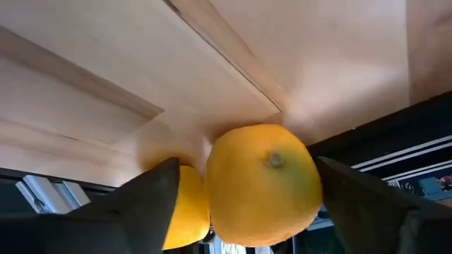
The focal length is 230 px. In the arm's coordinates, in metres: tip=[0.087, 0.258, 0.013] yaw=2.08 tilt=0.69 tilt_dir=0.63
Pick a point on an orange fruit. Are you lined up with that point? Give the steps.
Orange fruit: at (261, 184)
Going straight down, the gripper lands at: (253, 166)
Error right in the image: about 0.001 m
Error up in the image: about 0.014 m, after correcting for the viewing angle (in raw pixels, the point is below the landing spot)
Image right, in the arm's axes = (cos(yaw), sin(yaw)) = (cos(2.08), sin(2.08)) = (-0.487, 0.873)
Image up, in the arm's axes = (-sin(yaw), cos(yaw)) = (-0.873, -0.487)
Move = error right * image right + error up * image up = 0.001 * (-0.487, 0.873) + 0.014 * (-0.873, -0.487) = (-0.013, -0.006) m
Target = tip + move = (0.087, 0.258) + (-0.013, -0.006) = (0.074, 0.252) m
Length of the move = sqrt((-0.013)^2 + (-0.006)^2) = 0.014 m
Lined up (within 0.02 m)? 0.014 < 0.02, so yes
